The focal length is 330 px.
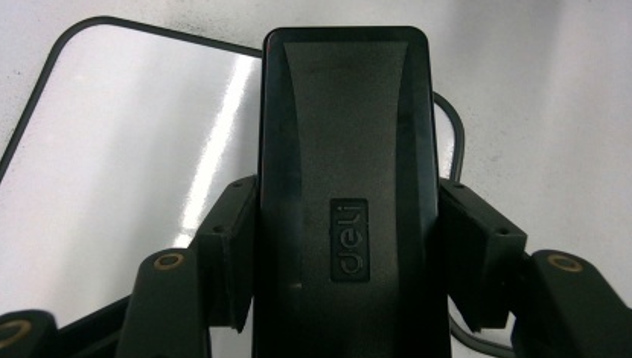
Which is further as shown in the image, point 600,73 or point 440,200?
point 600,73

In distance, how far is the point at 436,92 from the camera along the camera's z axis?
0.13 metres

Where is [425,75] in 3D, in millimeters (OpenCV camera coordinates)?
(28, -27, 85)

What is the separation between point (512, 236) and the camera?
0.199 ft

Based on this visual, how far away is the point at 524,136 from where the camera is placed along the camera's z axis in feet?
0.41

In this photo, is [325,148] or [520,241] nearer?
[520,241]

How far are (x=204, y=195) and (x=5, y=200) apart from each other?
0.247ft

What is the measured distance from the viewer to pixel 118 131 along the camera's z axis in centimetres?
12.5

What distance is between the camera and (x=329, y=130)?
83 mm

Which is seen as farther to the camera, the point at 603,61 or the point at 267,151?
the point at 603,61

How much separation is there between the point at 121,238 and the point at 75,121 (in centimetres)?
5.0

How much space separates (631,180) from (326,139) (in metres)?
0.12

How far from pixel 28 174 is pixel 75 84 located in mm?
38

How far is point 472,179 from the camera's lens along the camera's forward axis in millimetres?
121

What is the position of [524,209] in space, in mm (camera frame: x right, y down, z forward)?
(75, 11, 118)

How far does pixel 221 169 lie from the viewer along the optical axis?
0.12m

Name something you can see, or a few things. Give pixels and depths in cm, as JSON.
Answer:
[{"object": "black eraser", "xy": [343, 186], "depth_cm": 8.0}, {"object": "small whiteboard", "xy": [121, 172], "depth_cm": 12.2}]

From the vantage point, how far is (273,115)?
3.30 inches
